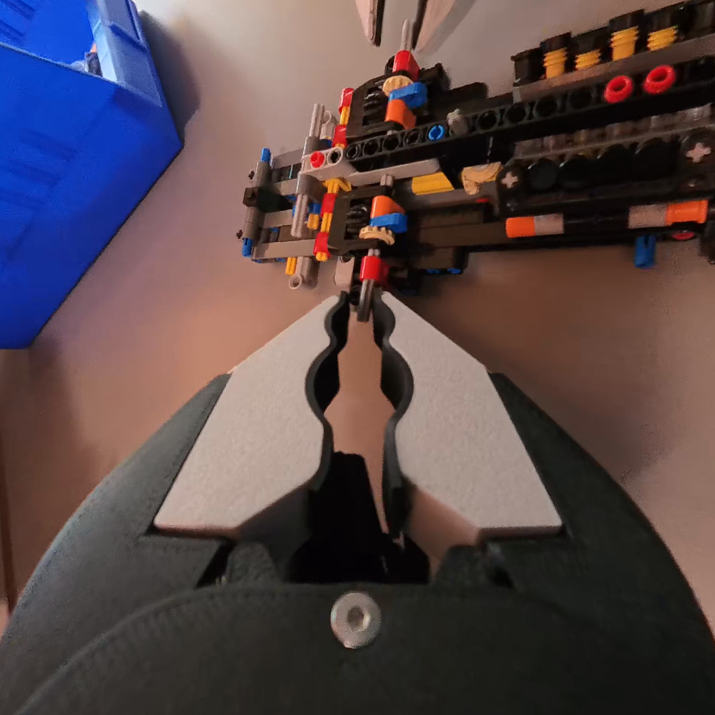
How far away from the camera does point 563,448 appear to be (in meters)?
0.08

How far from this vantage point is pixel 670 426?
0.369ft

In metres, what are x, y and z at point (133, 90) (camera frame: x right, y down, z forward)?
(-0.125, -0.150, 0.220)

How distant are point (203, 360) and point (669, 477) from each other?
0.700 ft

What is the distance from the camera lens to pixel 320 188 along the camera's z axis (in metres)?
0.16

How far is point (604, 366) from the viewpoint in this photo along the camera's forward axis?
0.12m

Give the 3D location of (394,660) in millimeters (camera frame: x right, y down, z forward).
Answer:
(4, 34, 47)

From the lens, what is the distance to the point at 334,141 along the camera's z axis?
0.16m

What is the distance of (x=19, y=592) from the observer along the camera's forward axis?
33.2 cm

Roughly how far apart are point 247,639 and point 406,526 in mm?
34

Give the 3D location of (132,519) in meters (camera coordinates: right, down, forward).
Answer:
(-0.036, 0.025, 0.066)

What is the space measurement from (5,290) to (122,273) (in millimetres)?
96

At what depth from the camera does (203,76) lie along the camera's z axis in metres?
0.26

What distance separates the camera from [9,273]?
29.6 cm

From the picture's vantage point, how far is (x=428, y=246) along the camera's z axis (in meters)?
0.14
